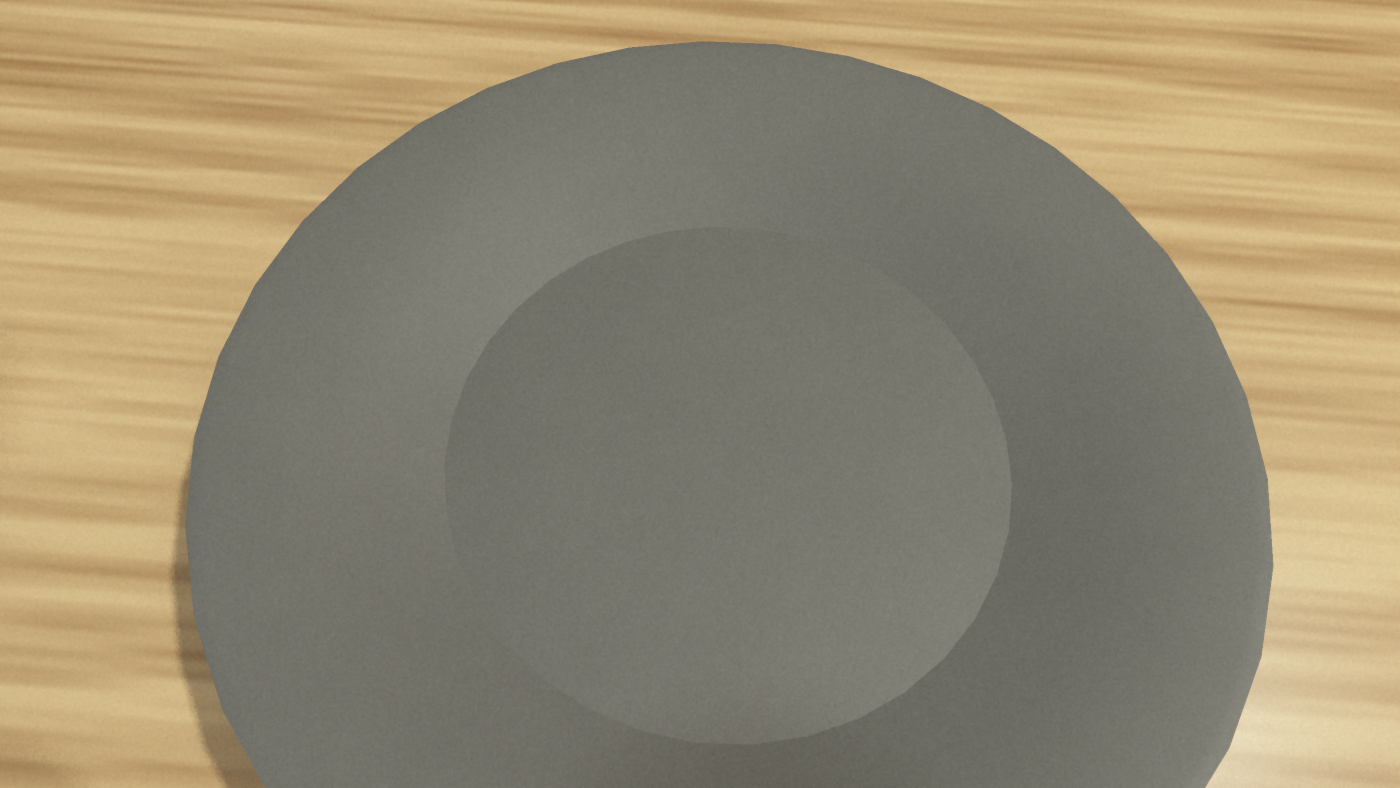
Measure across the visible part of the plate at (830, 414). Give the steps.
Physical span ~ 20.4 cm
Edge pixels: (201, 414), (1250, 414)
Apparent span = 1250 - 201 = 1049 px
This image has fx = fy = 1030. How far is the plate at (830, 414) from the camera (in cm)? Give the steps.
Distance from the camera = focal length * physical span / apparent span = 1030 * 20.4 / 1049 = 20.0 cm
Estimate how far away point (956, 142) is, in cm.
23.9
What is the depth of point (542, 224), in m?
0.23
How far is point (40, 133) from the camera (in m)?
0.26
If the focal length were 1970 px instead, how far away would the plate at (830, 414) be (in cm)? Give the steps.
Distance from the camera = focal length * physical span / apparent span = 1970 * 20.4 / 1049 = 38.3 cm
